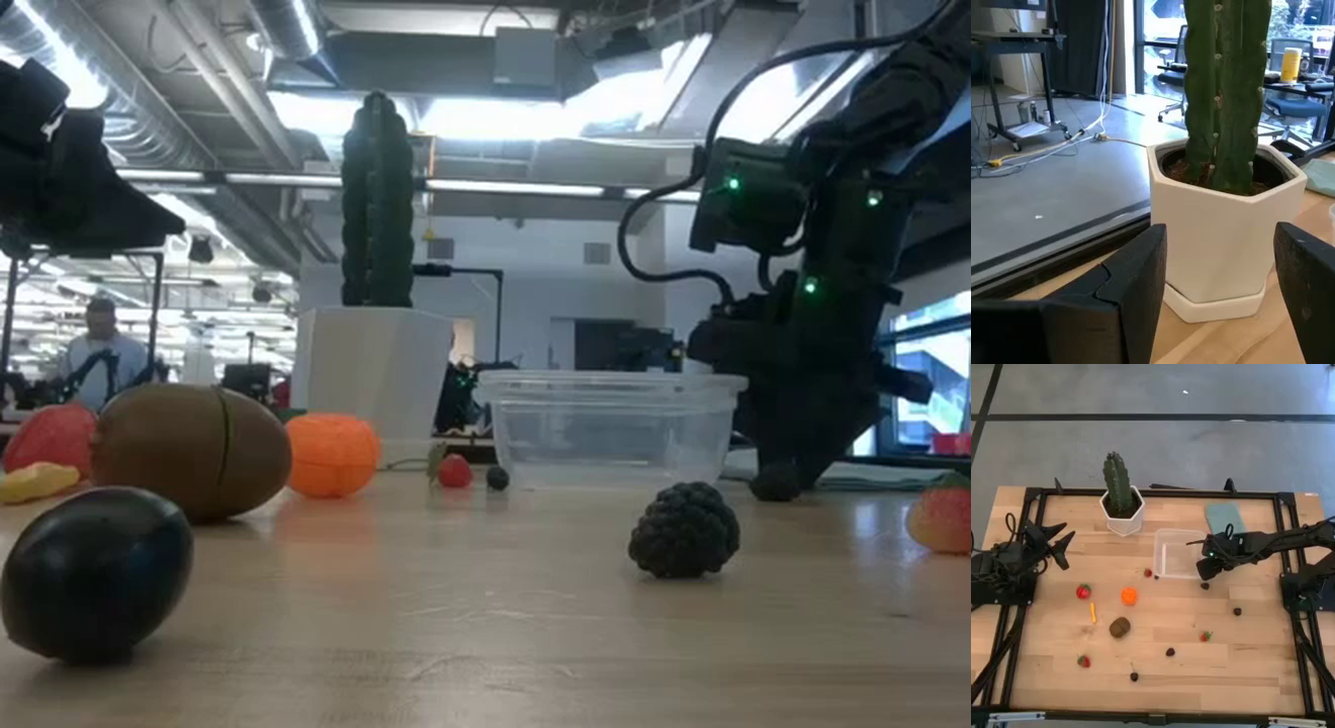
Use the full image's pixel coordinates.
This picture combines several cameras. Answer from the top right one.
Query: How far is the cactus at (1226, 91) beyond where the jaws currently end, along the gripper axis?
1) 23.8 centimetres
2) 15.6 centimetres
3) 36.3 centimetres
Result: 2)
Query: Which way, up or down in its own camera frame, should the end effector shift to point directly at the cactus at (1226, 91)?
1) up
2) down
Result: 1)
Query: What lateral offset separates the cactus at (1226, 91) from the gripper's fingertips?
Result: right: 1.9 centimetres
